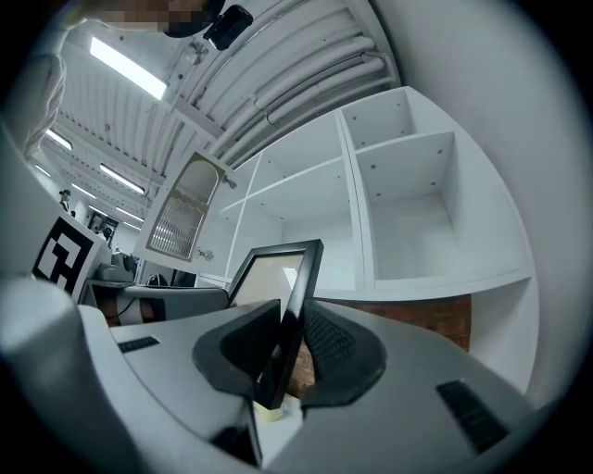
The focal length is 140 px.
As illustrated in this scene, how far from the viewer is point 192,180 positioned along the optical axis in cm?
60.2

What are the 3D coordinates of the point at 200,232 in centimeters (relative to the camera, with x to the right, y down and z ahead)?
(-46.1, -0.2, 60.9)

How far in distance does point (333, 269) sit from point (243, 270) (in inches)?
15.13

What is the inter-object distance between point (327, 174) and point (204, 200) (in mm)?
627

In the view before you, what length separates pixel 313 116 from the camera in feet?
3.220

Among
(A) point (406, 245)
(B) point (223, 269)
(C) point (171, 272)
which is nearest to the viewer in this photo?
(A) point (406, 245)

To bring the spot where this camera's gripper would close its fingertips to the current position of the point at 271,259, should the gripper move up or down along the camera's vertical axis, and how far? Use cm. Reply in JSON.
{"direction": "up", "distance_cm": 2.3}

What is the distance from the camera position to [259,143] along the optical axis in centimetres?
127.4

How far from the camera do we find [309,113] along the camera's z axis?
3.090 feet

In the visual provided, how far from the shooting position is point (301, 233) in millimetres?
623

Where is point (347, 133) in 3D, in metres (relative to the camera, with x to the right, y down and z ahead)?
(0.153, -0.290, 0.345)

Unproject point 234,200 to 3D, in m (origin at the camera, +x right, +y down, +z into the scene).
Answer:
(-0.365, -0.198, 0.797)

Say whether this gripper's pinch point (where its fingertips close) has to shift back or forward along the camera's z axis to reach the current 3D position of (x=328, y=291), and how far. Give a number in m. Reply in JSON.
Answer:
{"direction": "forward", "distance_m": 0.120}

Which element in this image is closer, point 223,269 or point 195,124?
point 223,269

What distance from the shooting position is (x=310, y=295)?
0.400ft

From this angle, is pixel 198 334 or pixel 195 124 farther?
pixel 195 124

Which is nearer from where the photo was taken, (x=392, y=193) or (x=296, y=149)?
(x=392, y=193)

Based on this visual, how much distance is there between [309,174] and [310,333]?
0.381m

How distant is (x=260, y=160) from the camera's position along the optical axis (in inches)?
25.00

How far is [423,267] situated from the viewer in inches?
12.57

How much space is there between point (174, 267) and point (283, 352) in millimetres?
644

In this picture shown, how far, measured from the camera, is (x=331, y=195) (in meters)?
0.458

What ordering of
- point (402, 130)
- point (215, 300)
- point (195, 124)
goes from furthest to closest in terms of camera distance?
point (195, 124), point (402, 130), point (215, 300)

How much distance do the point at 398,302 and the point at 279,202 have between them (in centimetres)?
47.7

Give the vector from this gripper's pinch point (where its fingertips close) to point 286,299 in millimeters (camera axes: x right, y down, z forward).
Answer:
(-1, 8, 15)

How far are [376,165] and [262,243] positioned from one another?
1.595 feet

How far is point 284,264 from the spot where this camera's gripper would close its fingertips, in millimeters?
43
